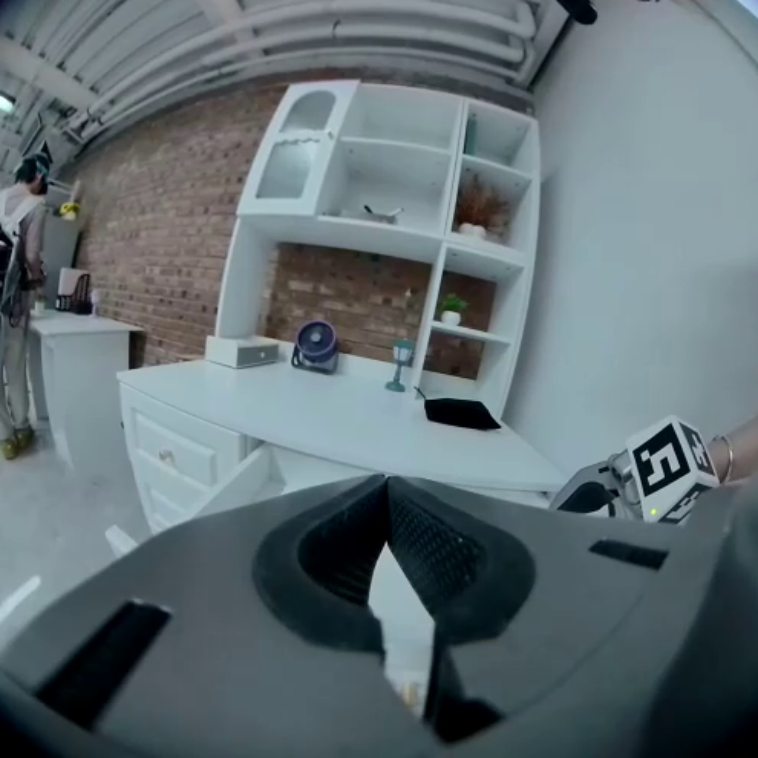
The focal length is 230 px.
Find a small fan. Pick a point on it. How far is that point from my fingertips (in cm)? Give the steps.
Where the fingertips would meet: at (399, 469), depth ≈ 11.0 cm
Small fan: at (317, 345), depth ≈ 82.3 cm
Ahead = object depth − fingertip depth = 82.3 − 11.0 = 71.3 cm
Right of the fingertips ≈ -24.6 cm
Down from the fingertips ≈ -12.0 cm
Total distance = √(ahead² + right² + down²) = √(71.3² + (-24.6)² + (-12.0)²) = 76.4 cm
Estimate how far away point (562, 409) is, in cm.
61.7
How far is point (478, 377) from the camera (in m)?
0.875
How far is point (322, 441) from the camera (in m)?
0.377
